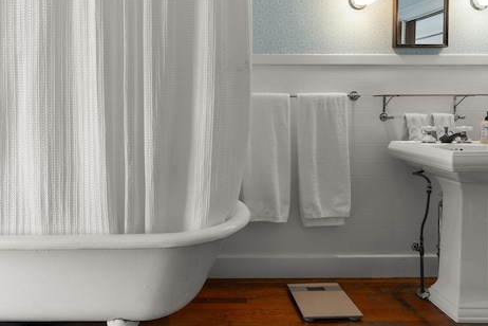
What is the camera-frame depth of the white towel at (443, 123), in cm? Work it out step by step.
Edge pixels: (437, 112), (437, 138)
Actual size parallel to the image plane ≈ 13.6 cm
Apparent size = 138 − 112 = 26 px
Focal length ≈ 410 px
Distance from the camera = focal length × actual size / apparent size = 410 × 13.6 / 26 = 214.5 cm
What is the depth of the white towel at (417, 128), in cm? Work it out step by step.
Edge pixels: (417, 113), (417, 140)
Actual size parallel to the image plane ≈ 14.9 cm
Apparent size = 140 − 113 = 27 px
Distance from the camera = focal length × actual size / apparent size = 410 × 14.9 / 27 = 226.3 cm
